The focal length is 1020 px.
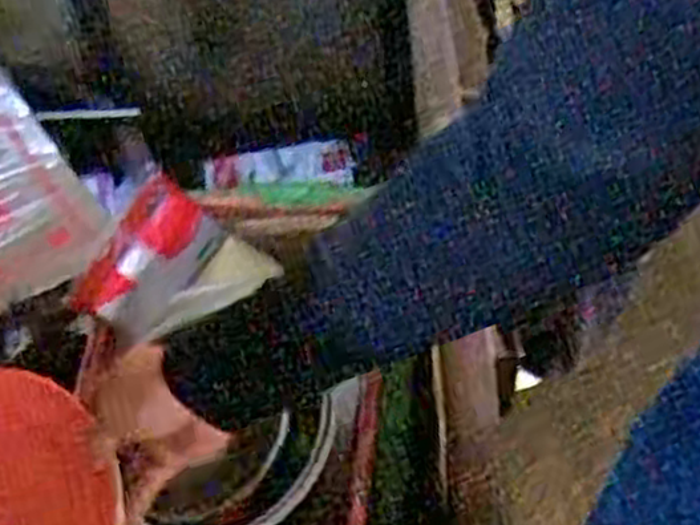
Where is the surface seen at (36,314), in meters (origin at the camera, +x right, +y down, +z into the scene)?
(-0.323, 0.053, 1.047)

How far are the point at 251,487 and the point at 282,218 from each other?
0.303m

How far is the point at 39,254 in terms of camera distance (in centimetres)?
119.1

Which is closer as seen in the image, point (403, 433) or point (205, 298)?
point (403, 433)

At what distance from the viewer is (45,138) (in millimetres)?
1288

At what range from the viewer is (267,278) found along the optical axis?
105.8cm

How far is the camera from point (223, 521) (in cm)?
92.3

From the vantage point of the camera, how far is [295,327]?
1010mm

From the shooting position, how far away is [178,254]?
107.7 centimetres

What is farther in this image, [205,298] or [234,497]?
[205,298]

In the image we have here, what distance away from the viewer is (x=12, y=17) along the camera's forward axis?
1.310 m

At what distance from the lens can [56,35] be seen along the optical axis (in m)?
1.343

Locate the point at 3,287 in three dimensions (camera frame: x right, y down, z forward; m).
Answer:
(-0.393, 0.028, 1.150)

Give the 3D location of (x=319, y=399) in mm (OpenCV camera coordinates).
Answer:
(-29, 128, 959)

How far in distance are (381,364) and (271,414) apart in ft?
0.391

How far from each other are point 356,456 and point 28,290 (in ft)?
1.462

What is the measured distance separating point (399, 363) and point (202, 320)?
22.4 cm

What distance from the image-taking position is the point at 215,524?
3.023ft

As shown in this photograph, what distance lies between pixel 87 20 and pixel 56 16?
0.128 feet

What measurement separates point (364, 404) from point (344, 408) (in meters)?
0.019
